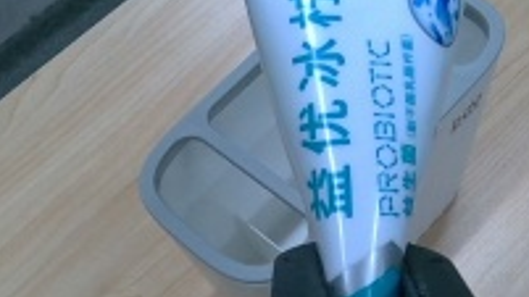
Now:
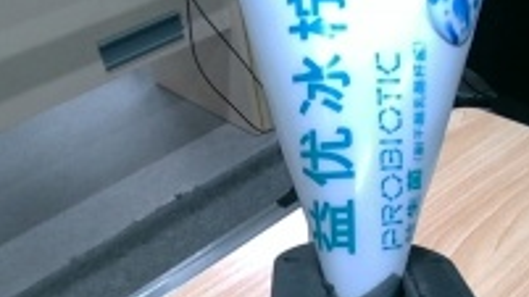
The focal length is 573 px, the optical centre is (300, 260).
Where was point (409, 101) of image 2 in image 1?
moved
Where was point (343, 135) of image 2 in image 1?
moved
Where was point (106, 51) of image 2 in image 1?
out of view
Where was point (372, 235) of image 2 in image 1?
moved
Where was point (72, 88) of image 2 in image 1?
out of view
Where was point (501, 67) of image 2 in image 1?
out of view
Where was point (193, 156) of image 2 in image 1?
out of view
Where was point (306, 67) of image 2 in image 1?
moved
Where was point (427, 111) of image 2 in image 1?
moved
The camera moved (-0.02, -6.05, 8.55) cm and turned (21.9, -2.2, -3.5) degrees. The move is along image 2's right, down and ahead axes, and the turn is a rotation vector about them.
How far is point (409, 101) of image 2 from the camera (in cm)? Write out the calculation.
Match in image 1: it moved, so can't triangulate
Depth ≈ 7.6 cm
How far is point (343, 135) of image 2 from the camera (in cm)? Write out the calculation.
Match in image 1: it moved, so can't triangulate
Depth ≈ 7.8 cm
